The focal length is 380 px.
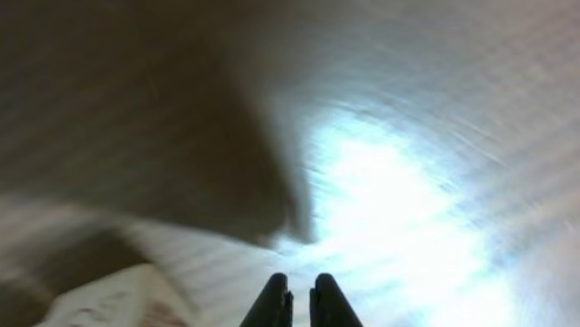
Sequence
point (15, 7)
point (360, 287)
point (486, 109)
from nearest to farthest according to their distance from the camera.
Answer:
point (15, 7) → point (486, 109) → point (360, 287)

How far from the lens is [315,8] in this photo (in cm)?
7.6

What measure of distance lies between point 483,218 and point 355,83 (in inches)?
2.31

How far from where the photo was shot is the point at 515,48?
0.084 metres

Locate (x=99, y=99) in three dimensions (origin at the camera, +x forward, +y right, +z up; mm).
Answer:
(80, -40, 13)

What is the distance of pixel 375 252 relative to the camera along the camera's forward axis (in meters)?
0.111

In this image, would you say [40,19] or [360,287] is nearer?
[40,19]

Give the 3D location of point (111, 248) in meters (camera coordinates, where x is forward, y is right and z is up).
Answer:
(0.100, -0.046, -0.022)

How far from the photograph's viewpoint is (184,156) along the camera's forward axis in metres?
0.089

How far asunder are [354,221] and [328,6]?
5.6 centimetres

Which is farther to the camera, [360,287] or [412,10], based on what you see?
[360,287]

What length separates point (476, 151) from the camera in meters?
0.097

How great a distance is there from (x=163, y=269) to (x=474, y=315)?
105mm

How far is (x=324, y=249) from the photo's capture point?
0.355ft

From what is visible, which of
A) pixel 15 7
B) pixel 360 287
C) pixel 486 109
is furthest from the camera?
pixel 360 287

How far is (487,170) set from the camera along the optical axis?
0.330 ft

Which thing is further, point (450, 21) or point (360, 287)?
point (360, 287)

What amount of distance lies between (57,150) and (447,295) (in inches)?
4.70

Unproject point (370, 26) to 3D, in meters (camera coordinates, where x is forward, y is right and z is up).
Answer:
(0.079, 0.017, 0.028)

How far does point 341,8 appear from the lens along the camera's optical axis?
0.076 metres

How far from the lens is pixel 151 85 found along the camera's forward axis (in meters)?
0.080
